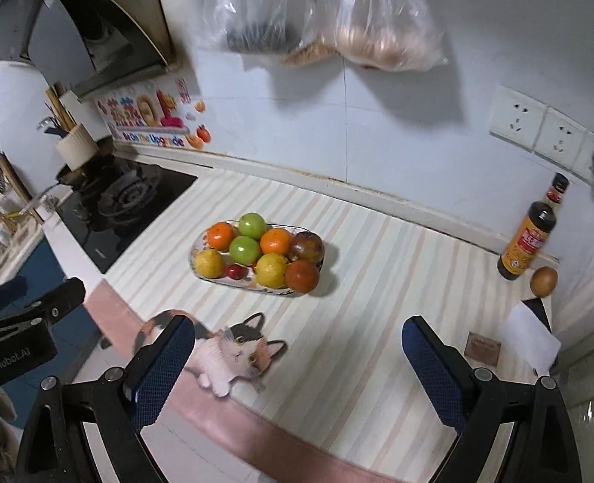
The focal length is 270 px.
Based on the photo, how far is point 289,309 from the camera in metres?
0.452

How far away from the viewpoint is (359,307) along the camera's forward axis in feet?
1.440

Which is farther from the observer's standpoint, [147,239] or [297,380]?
[147,239]

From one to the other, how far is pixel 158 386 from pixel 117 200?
0.844m

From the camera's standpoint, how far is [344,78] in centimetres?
40.3

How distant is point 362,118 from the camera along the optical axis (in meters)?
0.447

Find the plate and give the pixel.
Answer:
(199, 248)

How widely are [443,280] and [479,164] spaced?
8.91 inches

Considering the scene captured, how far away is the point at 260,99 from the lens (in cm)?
52.3

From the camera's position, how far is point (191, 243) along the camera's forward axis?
582 millimetres

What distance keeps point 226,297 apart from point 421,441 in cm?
41.9

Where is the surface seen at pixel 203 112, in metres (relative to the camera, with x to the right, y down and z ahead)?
(-0.254, -0.352, 0.635)

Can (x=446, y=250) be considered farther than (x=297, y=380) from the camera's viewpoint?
Yes

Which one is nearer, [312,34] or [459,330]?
[312,34]

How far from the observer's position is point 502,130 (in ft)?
1.000

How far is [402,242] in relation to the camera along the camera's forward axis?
51.7cm

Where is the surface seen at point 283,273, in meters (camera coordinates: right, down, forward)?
(-0.023, 0.052, 0.436)

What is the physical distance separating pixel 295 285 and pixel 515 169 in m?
0.436
